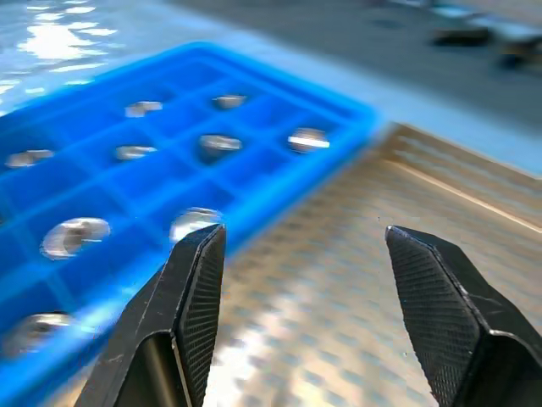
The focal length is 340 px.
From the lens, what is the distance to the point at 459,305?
0.214 feet

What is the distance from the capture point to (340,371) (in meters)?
0.177

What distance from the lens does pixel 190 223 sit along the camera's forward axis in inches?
8.02

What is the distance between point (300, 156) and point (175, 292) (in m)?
0.202

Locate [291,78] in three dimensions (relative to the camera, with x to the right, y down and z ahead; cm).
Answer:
(2.1, -11.2, 29.0)

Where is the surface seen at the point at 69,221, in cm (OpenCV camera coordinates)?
(-13.0, 1.0, 21.8)

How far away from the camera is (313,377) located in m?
0.175

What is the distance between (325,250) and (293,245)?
0.022 m

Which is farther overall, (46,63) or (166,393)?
(46,63)

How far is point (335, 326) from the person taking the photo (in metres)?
0.193

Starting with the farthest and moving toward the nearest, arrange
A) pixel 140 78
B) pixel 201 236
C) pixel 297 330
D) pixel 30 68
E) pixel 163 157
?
pixel 30 68
pixel 140 78
pixel 163 157
pixel 297 330
pixel 201 236

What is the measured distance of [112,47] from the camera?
0.509 meters

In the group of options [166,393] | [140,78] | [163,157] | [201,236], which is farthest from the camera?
[140,78]

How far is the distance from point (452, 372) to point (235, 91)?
0.302 metres

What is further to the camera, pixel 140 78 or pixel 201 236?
pixel 140 78

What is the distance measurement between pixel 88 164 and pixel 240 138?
11.9 cm

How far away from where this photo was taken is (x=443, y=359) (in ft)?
0.230

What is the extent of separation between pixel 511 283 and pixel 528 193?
0.071 meters

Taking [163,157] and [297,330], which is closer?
[297,330]

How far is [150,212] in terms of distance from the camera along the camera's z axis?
0.678 ft

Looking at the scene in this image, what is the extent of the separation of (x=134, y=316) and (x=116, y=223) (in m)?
0.170

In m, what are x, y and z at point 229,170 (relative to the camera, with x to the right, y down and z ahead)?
(-0.028, -0.026, 0.240)

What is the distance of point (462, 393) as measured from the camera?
0.210ft
